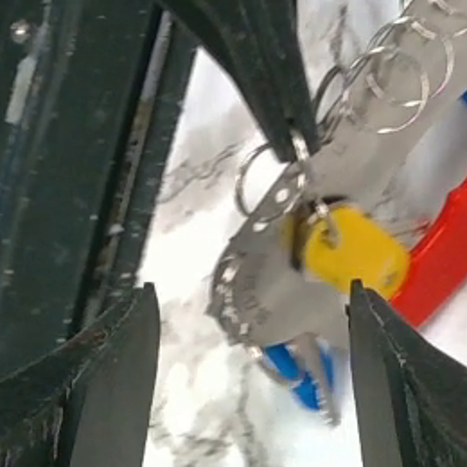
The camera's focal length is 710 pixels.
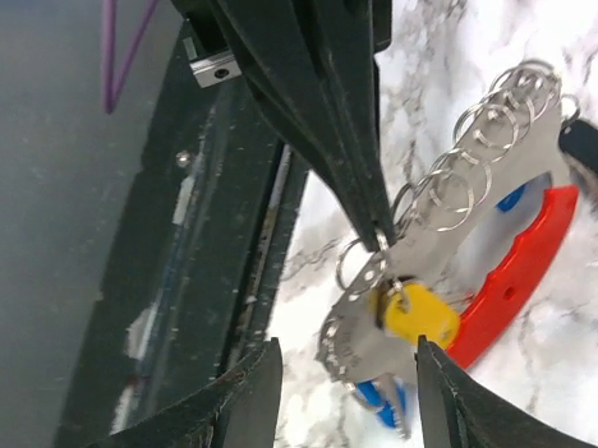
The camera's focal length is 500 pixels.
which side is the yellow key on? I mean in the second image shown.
Right
